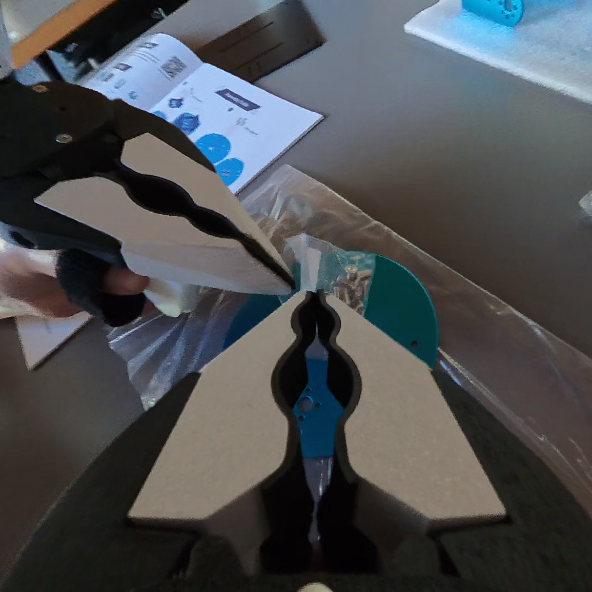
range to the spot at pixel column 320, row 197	27.1 centimetres
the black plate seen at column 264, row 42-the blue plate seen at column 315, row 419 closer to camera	the blue plate
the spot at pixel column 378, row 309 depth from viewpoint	20.4 centimetres
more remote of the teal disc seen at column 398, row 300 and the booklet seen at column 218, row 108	the booklet
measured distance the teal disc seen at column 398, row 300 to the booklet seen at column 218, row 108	28.8 centimetres
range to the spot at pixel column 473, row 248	20.2 centimetres
